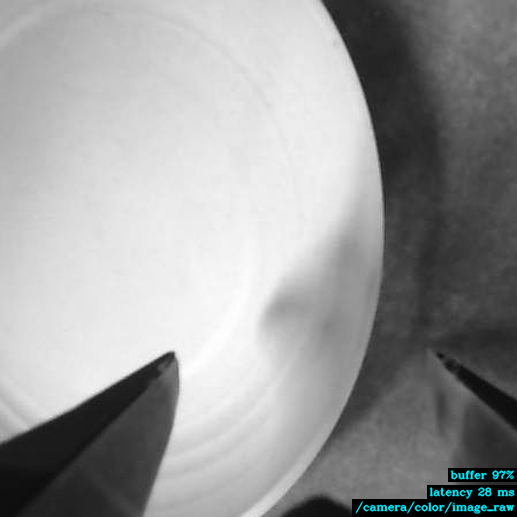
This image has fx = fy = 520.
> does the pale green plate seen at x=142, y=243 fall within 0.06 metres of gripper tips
No.
